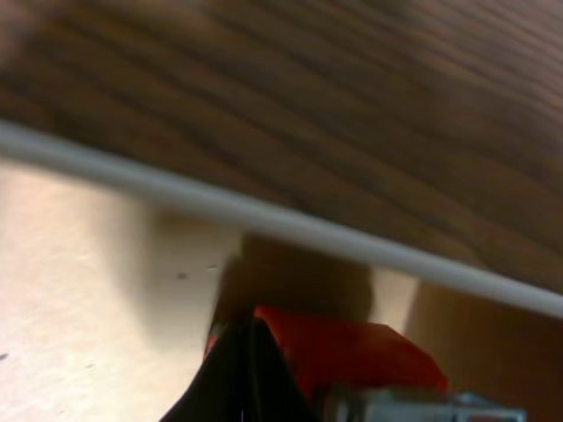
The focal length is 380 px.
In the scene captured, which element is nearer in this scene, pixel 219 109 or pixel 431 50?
pixel 219 109

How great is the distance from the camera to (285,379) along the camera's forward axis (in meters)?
0.068

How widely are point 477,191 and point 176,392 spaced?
15.0cm

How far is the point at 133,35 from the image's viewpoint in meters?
0.126

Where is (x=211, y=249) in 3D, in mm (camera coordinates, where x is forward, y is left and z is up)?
(140, 26, -14)

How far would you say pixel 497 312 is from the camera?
18.2 cm

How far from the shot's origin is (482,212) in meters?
0.176

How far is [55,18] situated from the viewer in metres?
0.118

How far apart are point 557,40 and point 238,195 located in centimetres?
16.0

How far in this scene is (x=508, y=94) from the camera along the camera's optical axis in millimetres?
176

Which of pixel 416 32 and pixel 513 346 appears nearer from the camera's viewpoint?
pixel 416 32

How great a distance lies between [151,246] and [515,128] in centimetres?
16.4

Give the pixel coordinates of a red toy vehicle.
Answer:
[351, 351]

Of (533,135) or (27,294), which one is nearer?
(27,294)

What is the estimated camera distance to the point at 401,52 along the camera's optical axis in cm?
15.8

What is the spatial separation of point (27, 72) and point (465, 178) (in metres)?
0.174

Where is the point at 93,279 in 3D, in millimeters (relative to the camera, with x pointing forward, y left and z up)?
(128, 66, -24)

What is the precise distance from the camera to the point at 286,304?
0.492 ft
